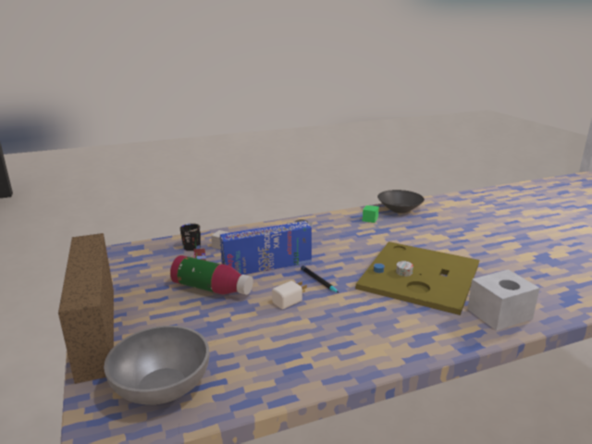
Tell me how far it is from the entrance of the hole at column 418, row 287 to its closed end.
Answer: Around 0.7 centimetres.
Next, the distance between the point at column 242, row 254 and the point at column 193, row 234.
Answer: Around 14.0 centimetres.
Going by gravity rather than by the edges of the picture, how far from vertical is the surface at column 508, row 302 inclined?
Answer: Around 1 degree.
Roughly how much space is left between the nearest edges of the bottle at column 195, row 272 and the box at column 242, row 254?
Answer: Around 1.6 centimetres.
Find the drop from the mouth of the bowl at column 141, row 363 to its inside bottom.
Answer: Around 4.4 centimetres.
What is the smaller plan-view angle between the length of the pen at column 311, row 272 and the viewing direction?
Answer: Around 34 degrees.
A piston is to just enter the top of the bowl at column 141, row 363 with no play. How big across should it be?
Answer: Around 11.8 centimetres.
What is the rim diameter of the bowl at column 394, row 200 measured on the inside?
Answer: Around 10.5 centimetres.
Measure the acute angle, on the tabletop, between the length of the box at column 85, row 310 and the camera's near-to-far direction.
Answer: Around 18 degrees.
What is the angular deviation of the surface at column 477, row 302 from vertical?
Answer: Around 0 degrees.
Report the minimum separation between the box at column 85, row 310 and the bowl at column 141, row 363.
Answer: Around 0.6 centimetres.
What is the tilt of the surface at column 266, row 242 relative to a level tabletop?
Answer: Around 90 degrees.
